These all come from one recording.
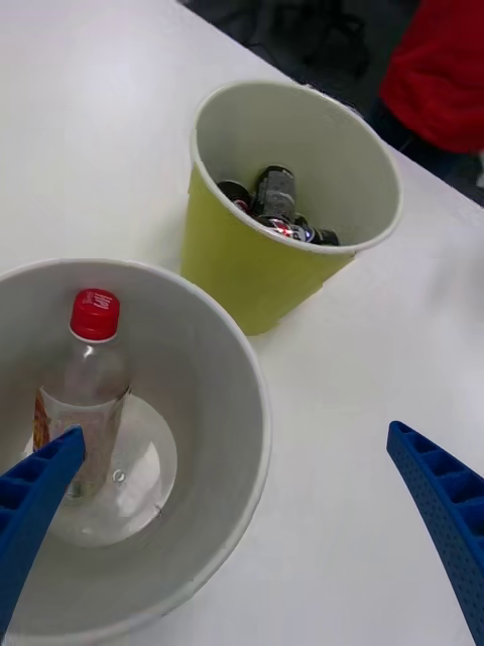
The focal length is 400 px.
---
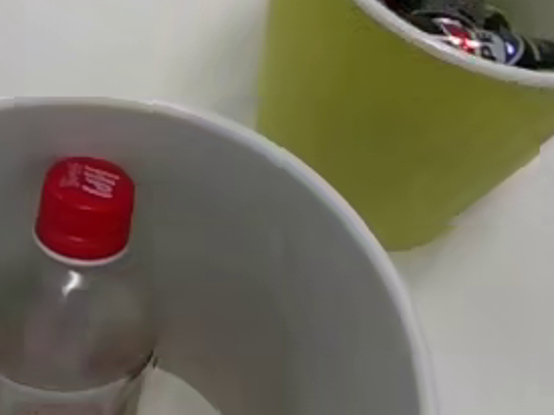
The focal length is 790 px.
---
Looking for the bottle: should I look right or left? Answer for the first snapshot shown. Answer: left
